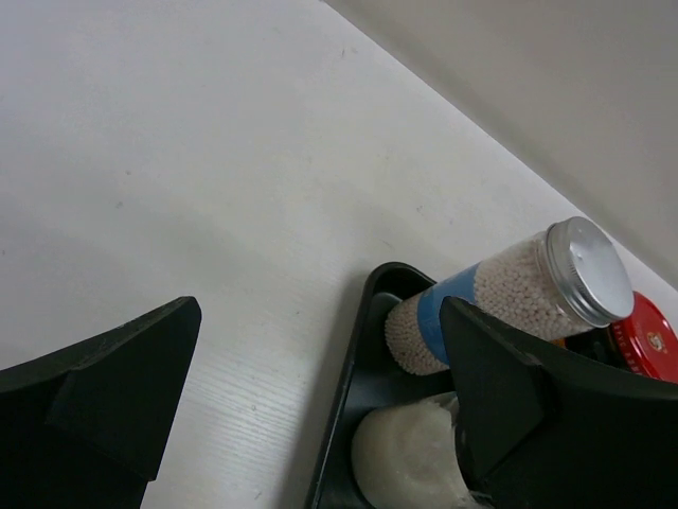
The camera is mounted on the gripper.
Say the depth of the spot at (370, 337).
Around 30.5 cm
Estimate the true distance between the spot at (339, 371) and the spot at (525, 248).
Around 14.1 cm
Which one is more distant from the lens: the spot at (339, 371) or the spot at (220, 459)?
The spot at (339, 371)
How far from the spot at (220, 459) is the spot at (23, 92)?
Around 24.2 cm
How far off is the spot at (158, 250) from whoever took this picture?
Around 24.7 cm
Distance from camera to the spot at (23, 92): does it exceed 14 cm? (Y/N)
Y
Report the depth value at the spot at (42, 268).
Around 21.2 cm
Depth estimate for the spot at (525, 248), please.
Around 22.6 cm
